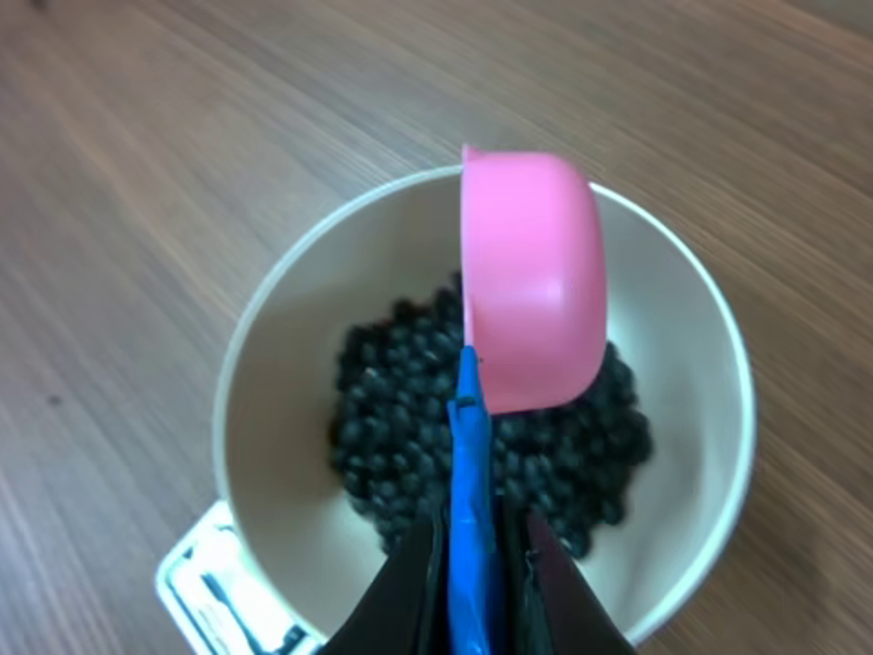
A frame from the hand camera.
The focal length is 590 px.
the bowl distance from lens	235 millimetres
the pink scoop grip opening	34 millimetres
the pink scoop measured length	65 millimetres
